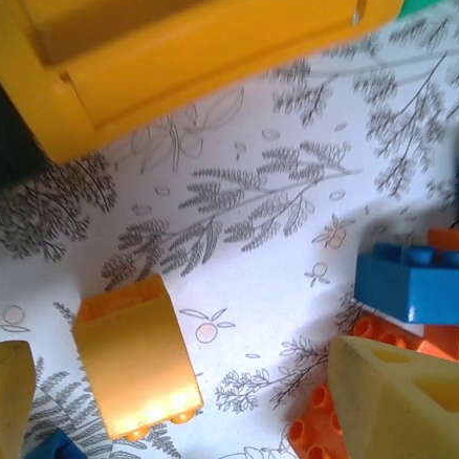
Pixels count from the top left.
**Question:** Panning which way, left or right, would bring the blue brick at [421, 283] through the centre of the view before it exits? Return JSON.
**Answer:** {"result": "right"}

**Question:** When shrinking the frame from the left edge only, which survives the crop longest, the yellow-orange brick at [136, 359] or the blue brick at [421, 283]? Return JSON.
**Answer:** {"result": "the blue brick"}

